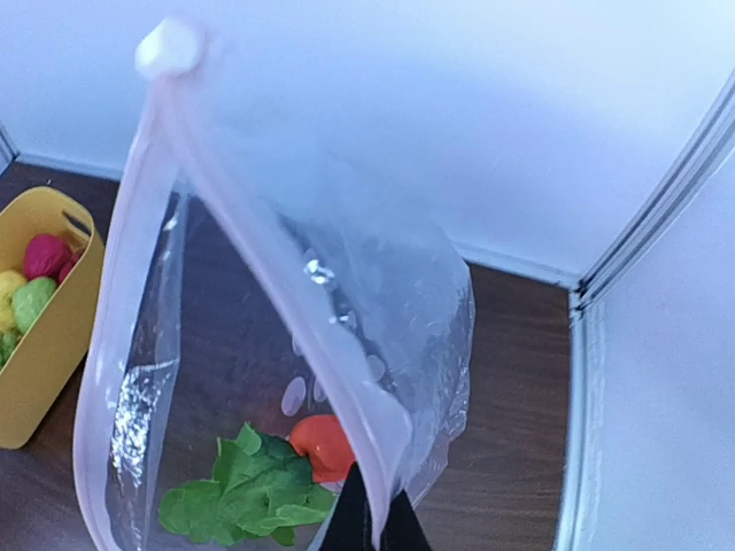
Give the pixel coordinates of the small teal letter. I can't see the small teal letter here.
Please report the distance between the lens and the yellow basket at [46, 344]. About 30.1cm from the camera.
